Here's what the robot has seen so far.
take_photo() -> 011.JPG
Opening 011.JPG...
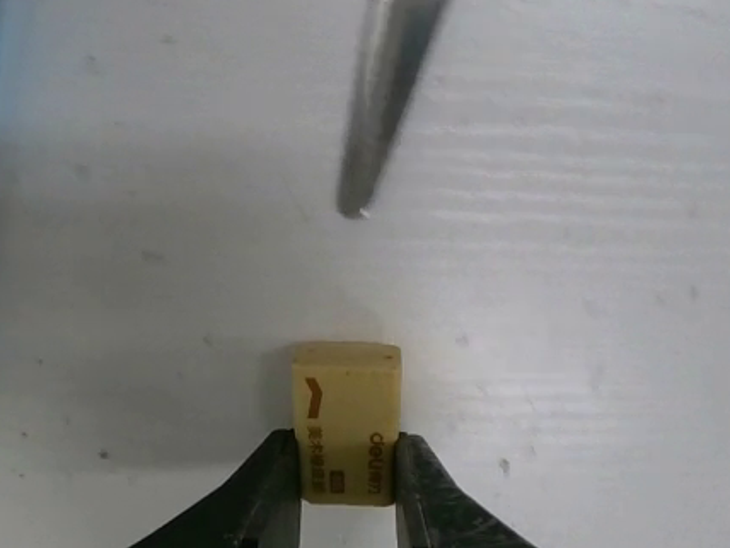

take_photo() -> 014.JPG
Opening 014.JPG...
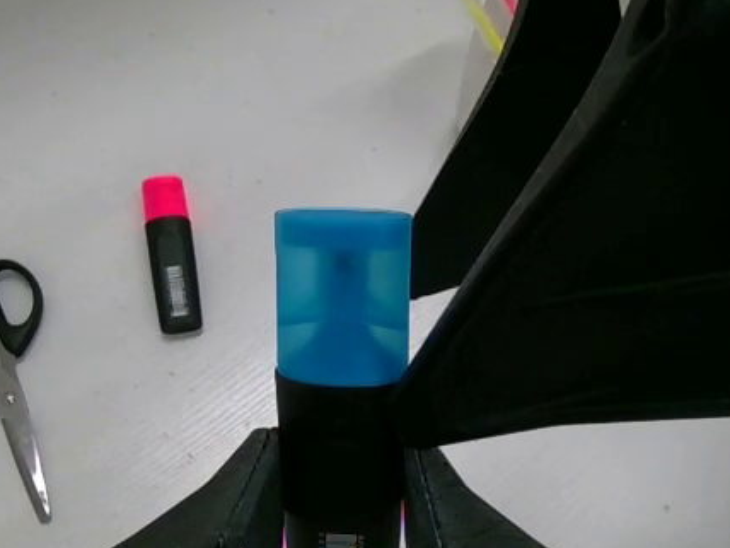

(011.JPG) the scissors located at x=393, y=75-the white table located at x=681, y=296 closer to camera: the scissors
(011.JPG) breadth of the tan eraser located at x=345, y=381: 2.1 centimeters
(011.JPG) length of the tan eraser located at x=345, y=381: 3.4 centimeters
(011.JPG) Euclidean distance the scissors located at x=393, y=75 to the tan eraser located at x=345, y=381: 5.8 centimeters
